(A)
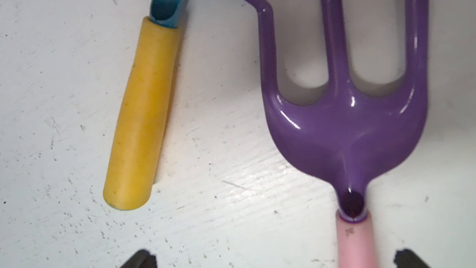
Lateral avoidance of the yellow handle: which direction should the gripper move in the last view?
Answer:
right
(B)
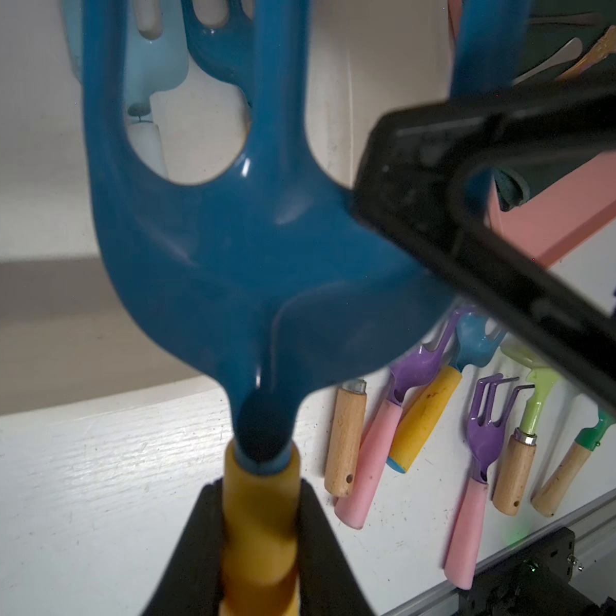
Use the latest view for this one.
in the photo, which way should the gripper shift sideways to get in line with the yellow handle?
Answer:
right
